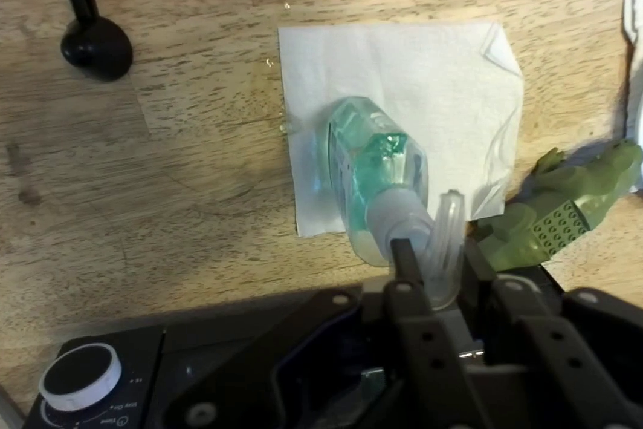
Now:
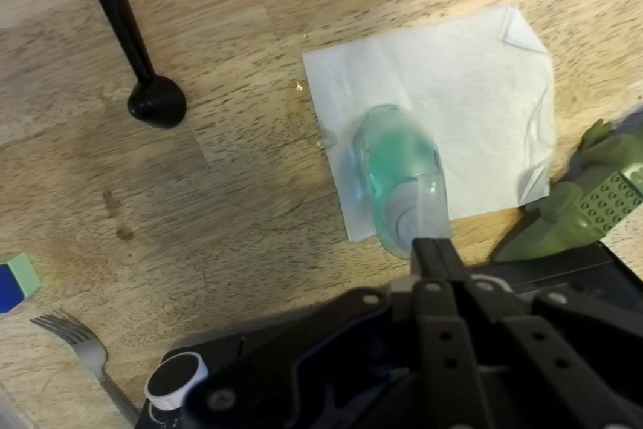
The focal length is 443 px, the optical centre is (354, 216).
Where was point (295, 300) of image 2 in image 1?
[227, 293]
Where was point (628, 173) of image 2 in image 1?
[579, 203]
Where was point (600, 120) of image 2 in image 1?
[555, 148]
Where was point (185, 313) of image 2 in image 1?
[95, 297]
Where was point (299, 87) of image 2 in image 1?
[268, 63]
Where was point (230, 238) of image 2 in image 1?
[163, 217]
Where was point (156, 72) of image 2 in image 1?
[100, 13]
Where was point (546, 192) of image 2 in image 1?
[500, 211]
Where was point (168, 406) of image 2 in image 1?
[69, 406]
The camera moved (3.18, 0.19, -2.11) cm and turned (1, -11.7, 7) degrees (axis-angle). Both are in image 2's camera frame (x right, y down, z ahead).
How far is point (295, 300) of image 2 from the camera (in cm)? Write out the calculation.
Same point in image 1: (227, 293)
Lens distortion: small
Corrected for the turn = (227, 293) rotated by (-1, 11.7, -7) degrees = (331, 307)
Disparity in x = 331 − 295 = 36 px
Pixels from centre = 331 − 354 = -23 px
Depth = (focal length × move right − pixels from centre × move ahead) ÷ disparity = (443 × 3.18 − (-23) × (-2.11)) ÷ 36 = (1408.74 − 48.53) ÷ 36 = 1360.21 ÷ 36 = 37.8 cm
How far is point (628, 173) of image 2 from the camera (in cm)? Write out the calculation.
Same point in image 1: (579, 203)
Lens distortion: small
Corrected for the turn = (579, 203) rotated by (-1, 11.7, -7) degrees = (704, 172)
Disparity in x = 704 − 628 = 76 px
Pixels from centre = 704 − 354 = 350 px
Depth = (focal length × move right − pixels from centre × move ahead) ÷ disparity = (443 × 3.18 − 350 × (-2.11)) ÷ 76 = (1408.74 − (-738.5)) ÷ 76 = 2147.24 ÷ 76 = 28.3 cm
